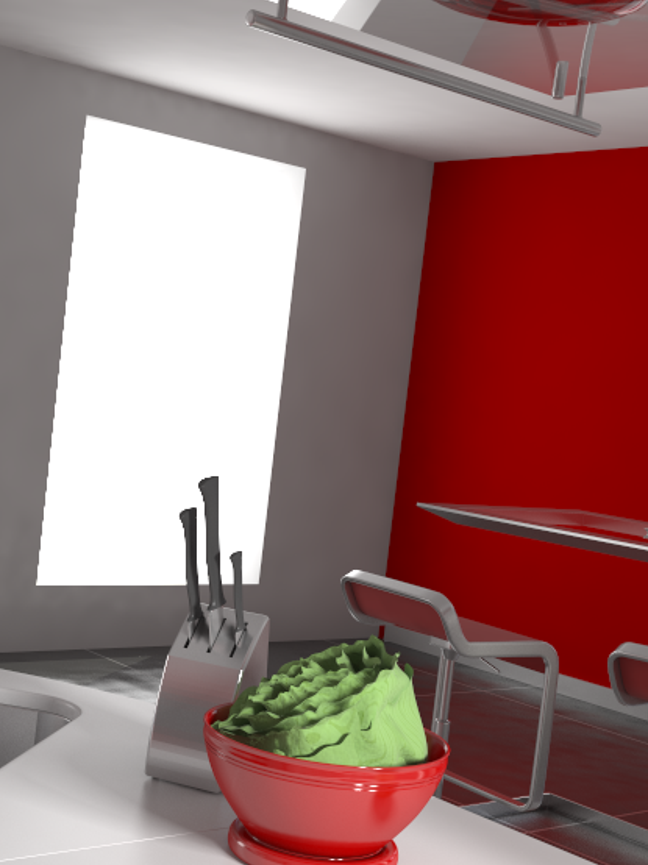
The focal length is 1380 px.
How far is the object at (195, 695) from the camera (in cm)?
151.3
